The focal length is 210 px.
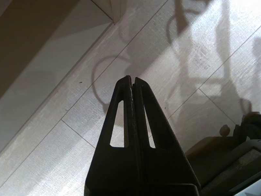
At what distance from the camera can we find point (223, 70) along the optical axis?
1.707ft

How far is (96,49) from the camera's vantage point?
1.610 feet

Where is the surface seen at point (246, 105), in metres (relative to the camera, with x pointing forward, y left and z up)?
(0.544, -0.286, -0.018)

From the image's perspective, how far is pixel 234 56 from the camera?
1.690 feet

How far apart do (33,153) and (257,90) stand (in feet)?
1.940

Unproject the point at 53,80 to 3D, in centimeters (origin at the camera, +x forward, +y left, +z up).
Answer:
(42.5, 16.1, 3.7)

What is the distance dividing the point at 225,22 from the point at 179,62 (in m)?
0.136

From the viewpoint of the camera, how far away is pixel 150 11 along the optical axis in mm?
478

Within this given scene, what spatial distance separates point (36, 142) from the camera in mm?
532

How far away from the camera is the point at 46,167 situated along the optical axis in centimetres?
55.0

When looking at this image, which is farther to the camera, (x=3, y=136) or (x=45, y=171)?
(x=45, y=171)

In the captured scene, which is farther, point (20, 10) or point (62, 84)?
point (62, 84)

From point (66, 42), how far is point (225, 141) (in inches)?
18.19

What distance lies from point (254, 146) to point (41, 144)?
0.469 metres

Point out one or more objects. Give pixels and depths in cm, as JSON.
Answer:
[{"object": "floor", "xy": [51, 155], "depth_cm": 54.3}]

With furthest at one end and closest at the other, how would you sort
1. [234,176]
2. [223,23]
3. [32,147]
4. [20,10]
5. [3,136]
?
[32,147], [223,23], [3,136], [20,10], [234,176]

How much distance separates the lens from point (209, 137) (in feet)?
1.831

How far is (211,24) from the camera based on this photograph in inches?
19.43
